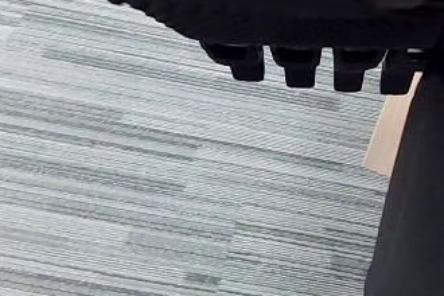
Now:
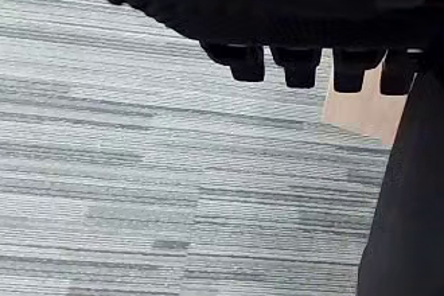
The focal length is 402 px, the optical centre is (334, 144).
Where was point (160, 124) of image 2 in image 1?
[204, 156]
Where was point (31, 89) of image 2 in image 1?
[87, 113]
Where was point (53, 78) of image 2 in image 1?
[108, 104]
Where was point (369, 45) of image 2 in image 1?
on the gripper
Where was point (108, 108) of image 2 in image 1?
[156, 136]
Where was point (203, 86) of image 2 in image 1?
[249, 122]
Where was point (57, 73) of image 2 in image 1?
[112, 99]
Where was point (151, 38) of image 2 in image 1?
[203, 72]
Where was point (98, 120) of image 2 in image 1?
[146, 147]
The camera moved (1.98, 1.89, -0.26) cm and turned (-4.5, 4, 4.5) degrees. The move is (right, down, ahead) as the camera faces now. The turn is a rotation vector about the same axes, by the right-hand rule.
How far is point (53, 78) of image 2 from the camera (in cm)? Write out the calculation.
In image 1: (108, 104)
Lens distortion: small
With the camera's turn undone = (108, 104) rotated by (4.5, -4, -4.5) degrees = (63, 89)
Parallax in y = 89 - 78 = 11 px
Pixels from centre = 89 - 144 = -55 px
Depth = (focal length × move down - pixels from centre × move ahead) / parallax = (402 × 1.89 - (-55) × (-0.26)) / 11 = (759.78 - 14.3) / 11 = 745.48 / 11 = 67.8 cm
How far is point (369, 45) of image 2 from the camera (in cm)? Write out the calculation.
In image 1: it moves with the camera, so can't triangulate
Depth by eye ≈ 7.2 cm
